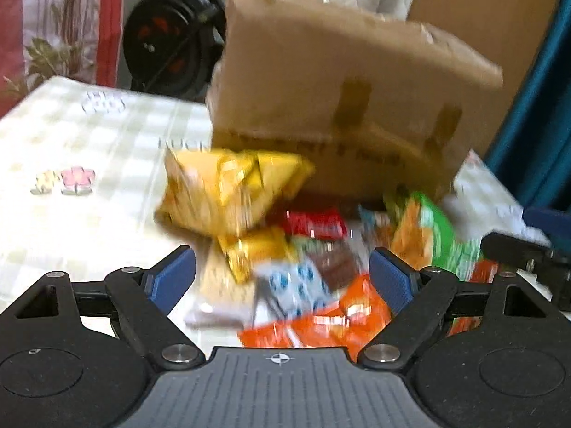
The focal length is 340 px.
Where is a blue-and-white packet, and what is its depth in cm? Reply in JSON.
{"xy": [302, 283], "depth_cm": 27.8}
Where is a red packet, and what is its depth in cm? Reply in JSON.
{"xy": [316, 223], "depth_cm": 35.6}
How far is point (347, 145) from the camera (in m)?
0.340
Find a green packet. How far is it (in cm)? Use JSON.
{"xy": [431, 228], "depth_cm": 28.3}
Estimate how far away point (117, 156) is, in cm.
39.0
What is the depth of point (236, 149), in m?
0.334
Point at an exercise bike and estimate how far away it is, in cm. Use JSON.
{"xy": [178, 30], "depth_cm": 118.0}
